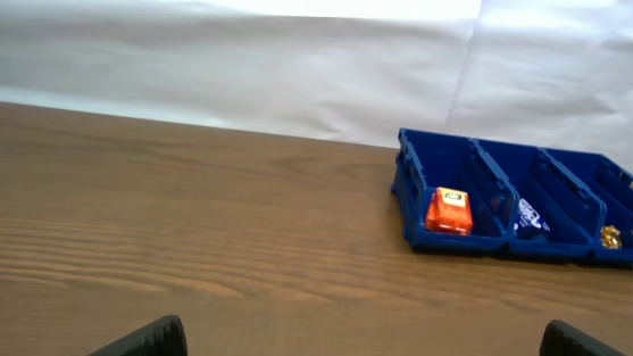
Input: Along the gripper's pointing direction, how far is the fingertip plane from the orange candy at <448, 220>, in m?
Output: 0.273m
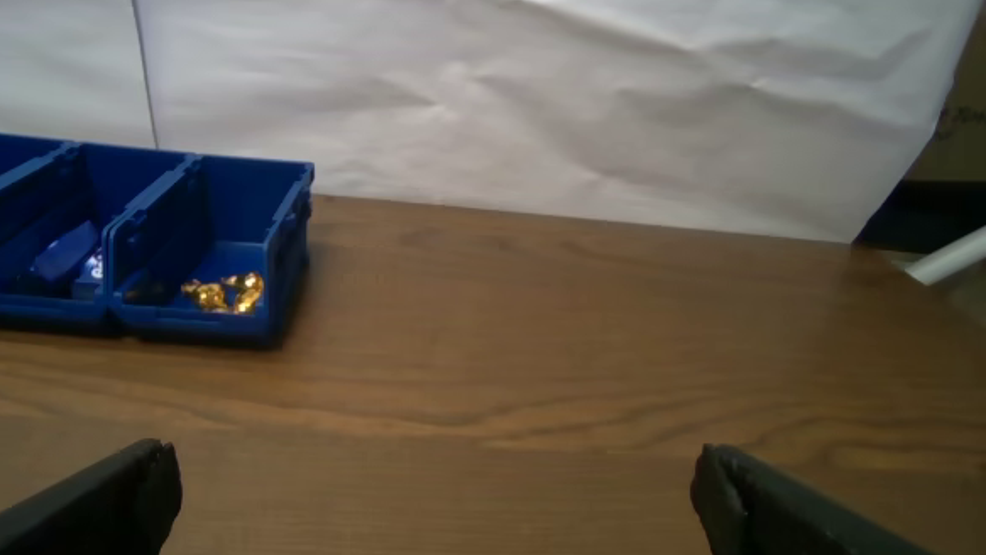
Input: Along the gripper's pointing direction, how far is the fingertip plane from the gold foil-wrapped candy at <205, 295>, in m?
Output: 0.268m
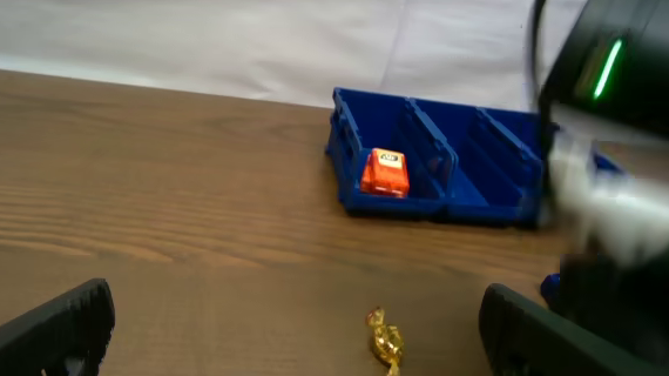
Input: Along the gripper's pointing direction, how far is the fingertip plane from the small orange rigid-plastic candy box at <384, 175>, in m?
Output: 0.277m
